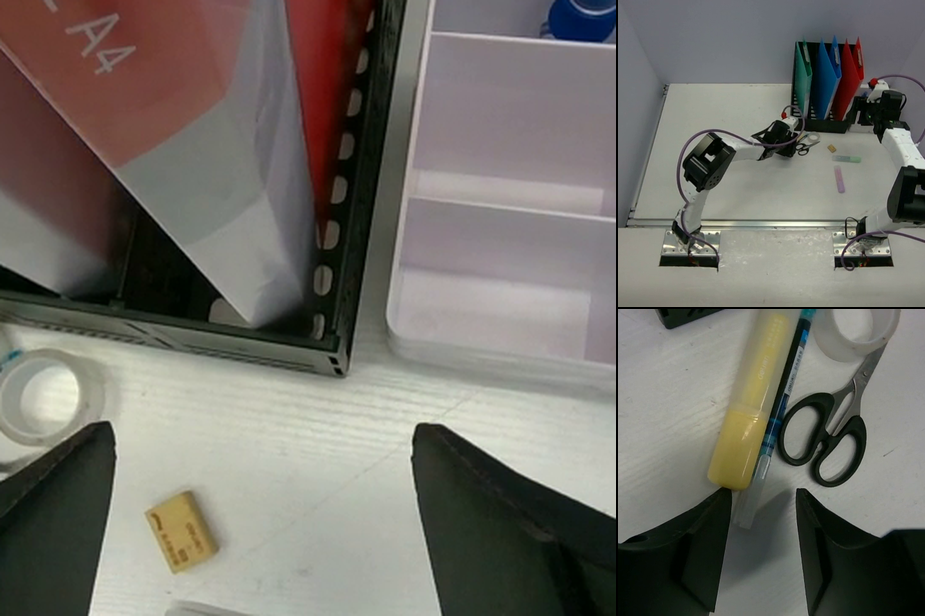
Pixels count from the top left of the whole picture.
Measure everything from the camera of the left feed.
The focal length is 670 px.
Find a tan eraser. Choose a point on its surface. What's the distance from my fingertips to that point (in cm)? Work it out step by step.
Where the fingertips would meet: at (262, 440), depth ≈ 14.9 cm
Tan eraser: at (182, 531), depth ≈ 31.0 cm
Ahead = object depth − fingertip depth = 31.0 − 14.9 = 16.1 cm
Right of the fingertips ≈ -3.9 cm
Down from the fingertips ≈ 6.8 cm
Straight-line distance = √(ahead² + right² + down²) = √(16.1² + (-3.9)² + 6.8²) = 17.9 cm
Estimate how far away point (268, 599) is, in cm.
31.0
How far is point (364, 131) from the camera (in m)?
0.251
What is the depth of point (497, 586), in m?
0.095
